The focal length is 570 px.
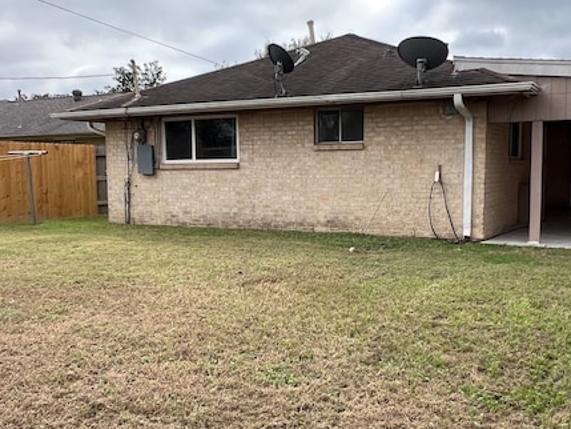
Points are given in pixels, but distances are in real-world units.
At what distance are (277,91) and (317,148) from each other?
48.7 inches

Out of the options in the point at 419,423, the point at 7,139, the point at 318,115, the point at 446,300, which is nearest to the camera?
the point at 419,423

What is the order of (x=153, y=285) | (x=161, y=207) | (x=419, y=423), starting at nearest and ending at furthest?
(x=419, y=423) → (x=153, y=285) → (x=161, y=207)

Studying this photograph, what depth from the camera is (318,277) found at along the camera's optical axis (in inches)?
250

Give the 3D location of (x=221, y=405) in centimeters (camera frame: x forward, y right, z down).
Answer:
(322, -36, 109)

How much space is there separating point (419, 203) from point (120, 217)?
6.74 metres

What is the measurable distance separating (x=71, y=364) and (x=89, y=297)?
1.89m

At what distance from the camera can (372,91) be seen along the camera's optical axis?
9.23 meters

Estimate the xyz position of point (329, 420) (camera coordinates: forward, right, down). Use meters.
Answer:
(3.02, 0.24, 1.10)

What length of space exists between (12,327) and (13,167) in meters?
9.94

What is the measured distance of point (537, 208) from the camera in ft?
28.8

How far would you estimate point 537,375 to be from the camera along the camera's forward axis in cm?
347

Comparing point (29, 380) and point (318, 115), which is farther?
point (318, 115)

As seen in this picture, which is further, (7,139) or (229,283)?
(7,139)

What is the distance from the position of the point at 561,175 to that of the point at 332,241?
28.9 feet

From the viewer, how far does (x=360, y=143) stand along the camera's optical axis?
9.87 meters

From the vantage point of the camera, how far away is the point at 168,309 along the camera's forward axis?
5.19 meters

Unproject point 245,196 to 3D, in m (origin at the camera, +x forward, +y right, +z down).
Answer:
(11.10, -0.77, -0.35)

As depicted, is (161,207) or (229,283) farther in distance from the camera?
(161,207)

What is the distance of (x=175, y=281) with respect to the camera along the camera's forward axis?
6345 mm

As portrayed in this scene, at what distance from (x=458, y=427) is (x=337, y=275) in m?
3.61

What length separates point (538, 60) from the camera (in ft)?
27.5

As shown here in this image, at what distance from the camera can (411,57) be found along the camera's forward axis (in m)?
9.04
